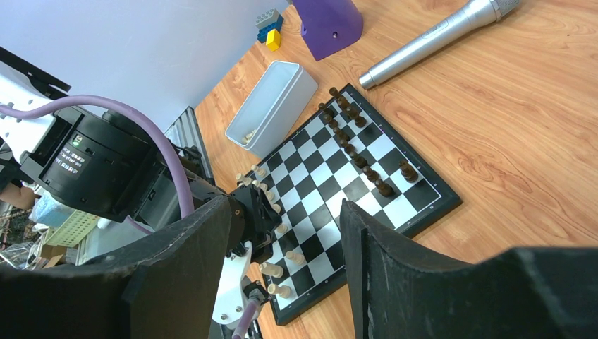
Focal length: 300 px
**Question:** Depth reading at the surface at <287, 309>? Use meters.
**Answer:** 0.405

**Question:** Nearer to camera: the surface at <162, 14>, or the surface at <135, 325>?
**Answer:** surface at <135, 325>

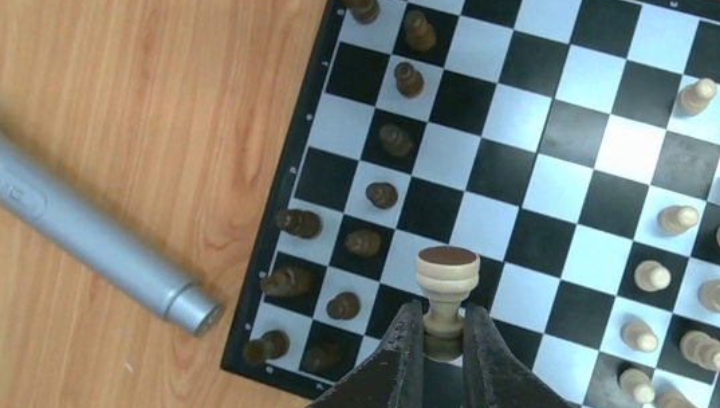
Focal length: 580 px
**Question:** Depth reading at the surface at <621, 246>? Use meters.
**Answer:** 0.298

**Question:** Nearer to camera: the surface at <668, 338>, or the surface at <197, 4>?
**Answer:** surface at <668, 338>

